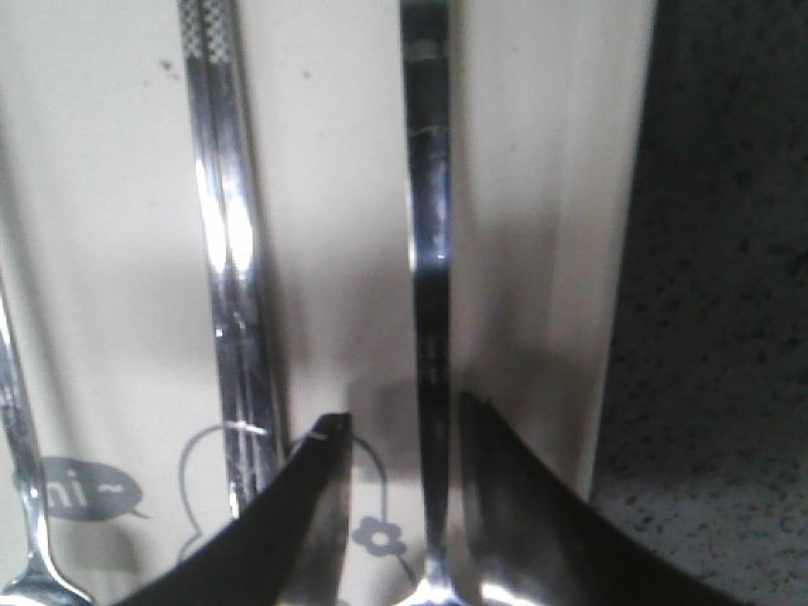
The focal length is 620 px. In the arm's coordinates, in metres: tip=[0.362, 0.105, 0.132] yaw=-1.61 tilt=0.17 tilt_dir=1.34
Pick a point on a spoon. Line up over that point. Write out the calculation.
Spoon: pixel (41, 586)
Going straight down, the gripper lands at: (424, 427)
Offset right in the image ≈ -0.086 m
Offset up in the image ≈ -0.038 m
Image right, in the arm's axes = (cos(yaw), sin(yaw)) = (cos(-1.61), sin(-1.61)) = (-0.039, -0.999)
Image up, in the arm's axes = (-sin(yaw), cos(yaw)) = (0.999, -0.039)
Move = offset right × image right + offset up × image up = -0.086 × (-0.039, -0.999) + (-0.038) × (0.999, -0.039) = (-0.035, 0.087) m
Goal = tip + move = (0.362, 0.105) + (-0.035, 0.087) = (0.327, 0.192) m
Distance to move = √((-0.035)² + 0.087²) = 0.094 m
Lined up before the move (within 0.02 m)? 0.094 ≥ 0.02, so no
